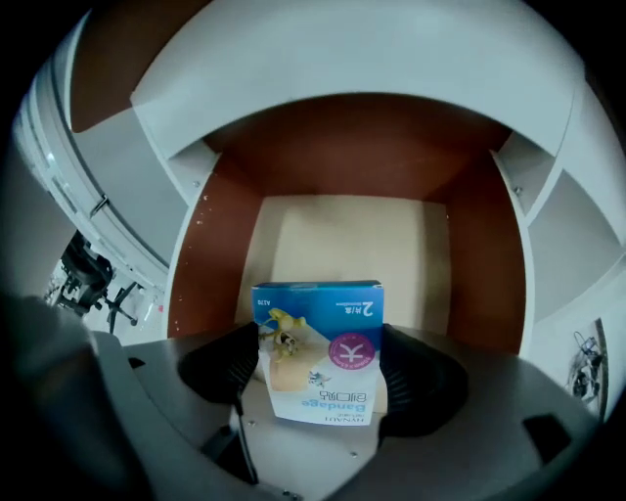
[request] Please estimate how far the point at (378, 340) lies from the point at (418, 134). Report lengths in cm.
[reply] About 16.7 cm.
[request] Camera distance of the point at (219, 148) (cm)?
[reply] About 13.9 cm.
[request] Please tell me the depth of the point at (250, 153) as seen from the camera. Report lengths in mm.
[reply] About 150 mm.
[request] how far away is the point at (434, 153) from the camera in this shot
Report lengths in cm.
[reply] About 10.8 cm.
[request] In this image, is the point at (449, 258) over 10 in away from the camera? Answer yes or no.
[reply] No.
